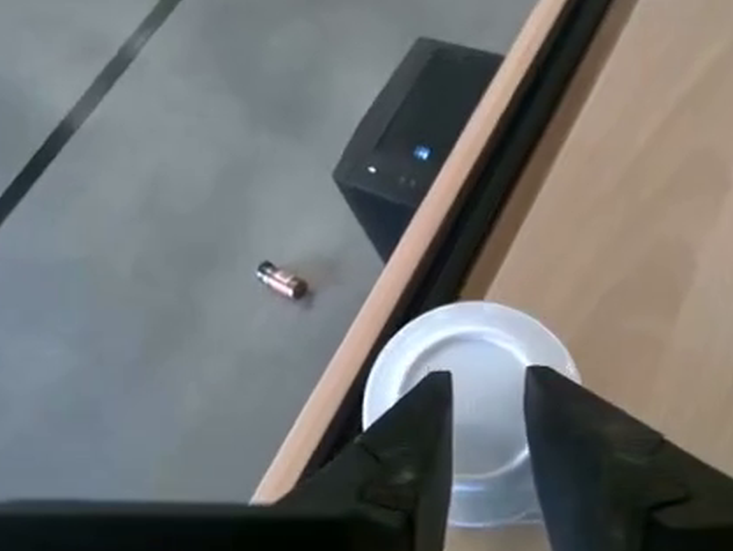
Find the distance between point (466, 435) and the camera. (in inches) About 4.6 inches.
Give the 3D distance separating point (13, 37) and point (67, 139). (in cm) About 54.3 centimeters.
